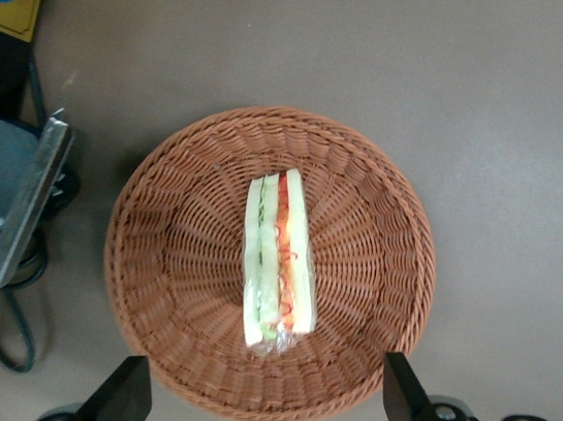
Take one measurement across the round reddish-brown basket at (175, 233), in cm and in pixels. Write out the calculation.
Actual size ≈ 28.9 cm
Edges: (164, 383), (374, 146)
Size in pixels = sqrt((374 - 164)^2 + (383 - 146)^2) = 317 px
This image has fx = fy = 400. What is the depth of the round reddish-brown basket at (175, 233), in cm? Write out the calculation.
Distance from the camera = focal length * actual size / size in pixels = 400 * 28.9 / 317 = 36.5 cm
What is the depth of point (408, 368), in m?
0.13
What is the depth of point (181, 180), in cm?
36.7
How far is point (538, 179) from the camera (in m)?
0.39
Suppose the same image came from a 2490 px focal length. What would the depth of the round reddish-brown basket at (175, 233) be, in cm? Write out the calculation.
Distance from the camera = focal length * actual size / size in pixels = 2490 * 28.9 / 317 = 227.0 cm
